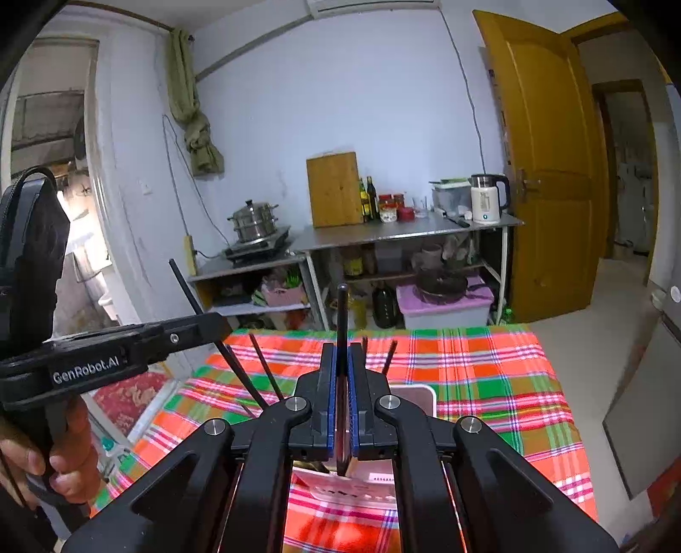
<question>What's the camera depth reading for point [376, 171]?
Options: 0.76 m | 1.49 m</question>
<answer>1.49 m</answer>
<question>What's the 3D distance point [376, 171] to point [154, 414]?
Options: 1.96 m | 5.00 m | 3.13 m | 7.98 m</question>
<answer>1.96 m</answer>
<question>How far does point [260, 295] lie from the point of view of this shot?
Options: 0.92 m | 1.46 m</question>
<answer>1.46 m</answer>
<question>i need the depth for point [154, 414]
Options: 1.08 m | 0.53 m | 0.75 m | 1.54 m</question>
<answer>1.08 m</answer>
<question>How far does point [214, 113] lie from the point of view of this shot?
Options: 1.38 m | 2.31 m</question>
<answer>1.38 m</answer>
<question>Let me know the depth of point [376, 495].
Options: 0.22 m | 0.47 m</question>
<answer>0.22 m</answer>
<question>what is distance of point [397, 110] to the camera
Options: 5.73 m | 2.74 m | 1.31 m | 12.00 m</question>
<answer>1.31 m</answer>
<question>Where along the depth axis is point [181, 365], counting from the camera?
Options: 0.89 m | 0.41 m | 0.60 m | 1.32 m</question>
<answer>1.32 m</answer>
